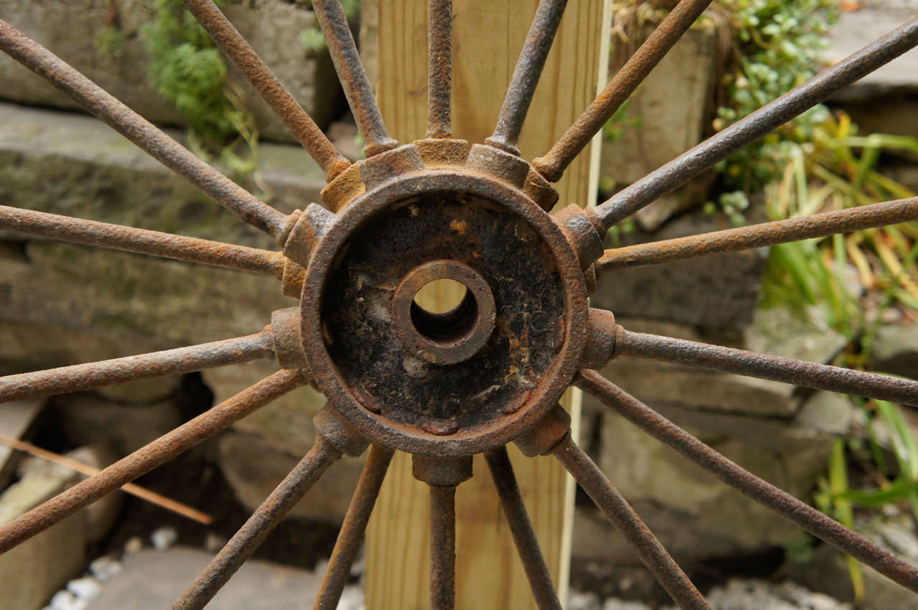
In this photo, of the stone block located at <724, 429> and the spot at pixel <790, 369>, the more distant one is the stone block located at <724, 429>.
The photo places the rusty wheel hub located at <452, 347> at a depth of 46.0 centimeters.
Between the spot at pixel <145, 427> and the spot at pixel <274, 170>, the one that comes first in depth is the spot at pixel <274, 170>.
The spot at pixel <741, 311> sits 84.3 centimeters from the camera.
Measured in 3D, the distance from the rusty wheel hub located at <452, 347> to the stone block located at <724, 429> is 49.7 centimeters.
